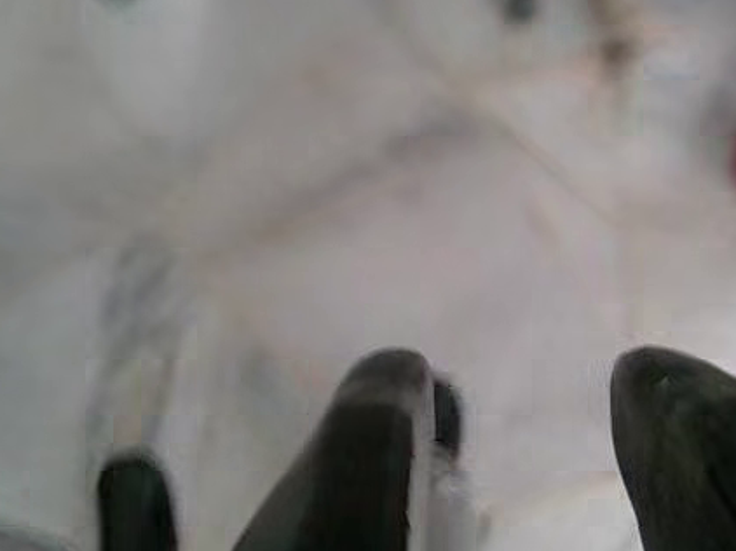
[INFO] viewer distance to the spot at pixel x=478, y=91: 653 millimetres
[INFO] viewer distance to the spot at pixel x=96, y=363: 698 millimetres
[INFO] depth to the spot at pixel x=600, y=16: 644 millimetres
